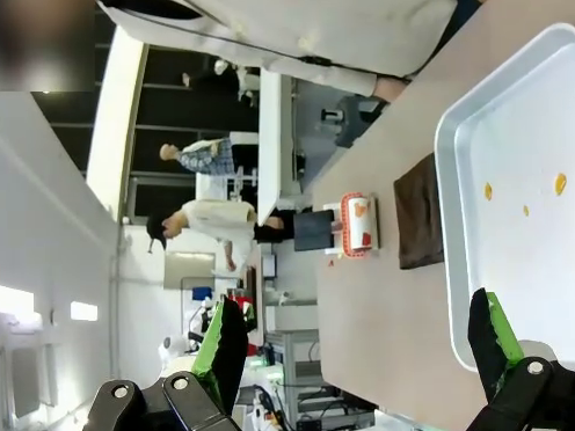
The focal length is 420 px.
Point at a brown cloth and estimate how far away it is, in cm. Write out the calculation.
Location: (415, 189)
Edges: (414, 167), (422, 265)
Size in pixels = √((422 - 414)² + (265 - 167)²) = 98 px
Real size ≈ 16.4 cm
Depth = focal length × real size / size in pixels = 420 × 16.4 / 98 = 70.3 cm
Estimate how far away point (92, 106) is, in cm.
494.4
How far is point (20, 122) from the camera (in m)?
2.324
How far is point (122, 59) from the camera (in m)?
5.272
